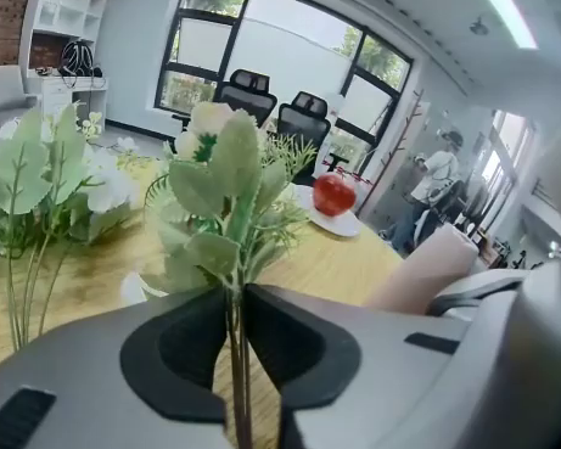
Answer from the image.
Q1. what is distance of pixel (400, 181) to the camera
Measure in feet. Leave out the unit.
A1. 8.1

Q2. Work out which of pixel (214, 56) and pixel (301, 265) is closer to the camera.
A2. pixel (301, 265)

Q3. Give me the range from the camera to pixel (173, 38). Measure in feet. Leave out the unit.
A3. 4.8

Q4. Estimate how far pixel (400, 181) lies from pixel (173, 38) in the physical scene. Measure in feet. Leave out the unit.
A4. 12.6

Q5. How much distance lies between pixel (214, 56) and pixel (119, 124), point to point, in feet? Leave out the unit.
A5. 5.8

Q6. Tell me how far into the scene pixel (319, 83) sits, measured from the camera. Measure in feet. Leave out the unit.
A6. 7.3

